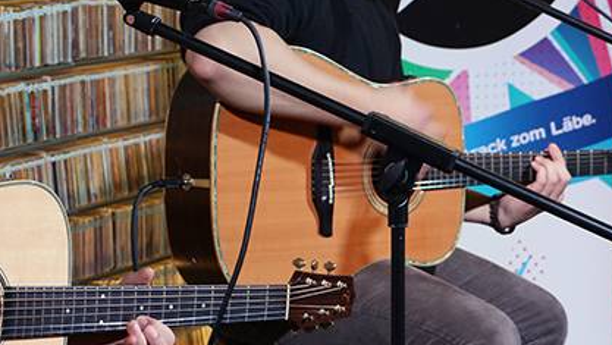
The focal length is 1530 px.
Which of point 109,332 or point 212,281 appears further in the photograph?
point 212,281

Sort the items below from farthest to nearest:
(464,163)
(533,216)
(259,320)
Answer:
(533,216)
(259,320)
(464,163)

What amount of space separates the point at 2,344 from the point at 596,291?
2078mm

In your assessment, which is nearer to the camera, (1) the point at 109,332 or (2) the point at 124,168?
(1) the point at 109,332

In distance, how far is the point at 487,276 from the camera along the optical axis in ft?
11.2

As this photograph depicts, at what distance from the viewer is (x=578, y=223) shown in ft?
6.77

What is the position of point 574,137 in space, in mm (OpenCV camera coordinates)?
(669, -89, 3881)

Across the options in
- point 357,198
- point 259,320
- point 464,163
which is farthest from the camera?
point 357,198

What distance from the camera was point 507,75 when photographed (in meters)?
3.82

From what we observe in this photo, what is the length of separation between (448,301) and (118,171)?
126cm

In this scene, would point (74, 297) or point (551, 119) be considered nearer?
point (74, 297)

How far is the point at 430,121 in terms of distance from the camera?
129 inches

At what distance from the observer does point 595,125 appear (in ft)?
12.8

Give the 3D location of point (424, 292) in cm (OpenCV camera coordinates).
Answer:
(23, 23, 301)

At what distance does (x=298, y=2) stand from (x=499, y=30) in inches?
32.3

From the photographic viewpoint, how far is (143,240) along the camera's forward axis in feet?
13.4

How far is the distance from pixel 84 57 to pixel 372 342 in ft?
4.43

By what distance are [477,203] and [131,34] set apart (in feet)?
3.60

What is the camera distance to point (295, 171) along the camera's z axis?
3.02 meters

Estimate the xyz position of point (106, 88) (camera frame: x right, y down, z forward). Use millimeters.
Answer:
(-516, -216, 3932)

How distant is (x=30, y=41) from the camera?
365 centimetres

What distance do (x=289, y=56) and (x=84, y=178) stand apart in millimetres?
977

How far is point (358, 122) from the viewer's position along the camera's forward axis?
218 centimetres
